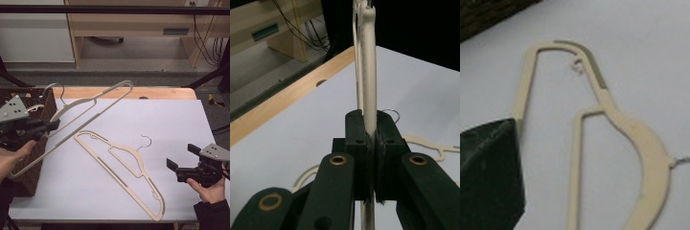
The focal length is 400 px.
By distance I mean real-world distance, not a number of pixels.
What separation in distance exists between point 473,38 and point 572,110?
218 mm

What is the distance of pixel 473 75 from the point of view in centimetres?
45.2

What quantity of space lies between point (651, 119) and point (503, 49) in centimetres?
22.6

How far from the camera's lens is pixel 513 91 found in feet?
1.343

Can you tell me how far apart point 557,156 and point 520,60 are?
0.167 meters

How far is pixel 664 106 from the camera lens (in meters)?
0.331

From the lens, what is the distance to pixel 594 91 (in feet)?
1.229

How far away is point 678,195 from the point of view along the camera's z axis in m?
0.260

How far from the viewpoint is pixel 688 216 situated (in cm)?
24.6

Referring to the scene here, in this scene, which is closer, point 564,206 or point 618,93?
point 564,206

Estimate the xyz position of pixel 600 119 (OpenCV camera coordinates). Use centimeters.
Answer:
(2.2, 0.4, 34.3)

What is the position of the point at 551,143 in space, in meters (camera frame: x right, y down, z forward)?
(-0.016, 0.023, 0.336)

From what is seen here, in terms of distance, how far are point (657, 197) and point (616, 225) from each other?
1.24 inches

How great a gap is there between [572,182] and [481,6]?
302 mm

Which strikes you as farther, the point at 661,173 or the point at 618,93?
the point at 618,93

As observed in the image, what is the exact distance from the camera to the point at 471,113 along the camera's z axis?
399 millimetres

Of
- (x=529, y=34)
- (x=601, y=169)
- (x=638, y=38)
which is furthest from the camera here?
(x=529, y=34)

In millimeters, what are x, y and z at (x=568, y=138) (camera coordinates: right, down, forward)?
(-3, 19, 336)

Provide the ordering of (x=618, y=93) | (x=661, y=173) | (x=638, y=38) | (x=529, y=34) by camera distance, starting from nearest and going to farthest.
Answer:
(x=661, y=173), (x=618, y=93), (x=638, y=38), (x=529, y=34)

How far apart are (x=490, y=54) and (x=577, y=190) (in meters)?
0.245

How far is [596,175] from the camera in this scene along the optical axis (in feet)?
0.968

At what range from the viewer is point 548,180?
1.000 ft
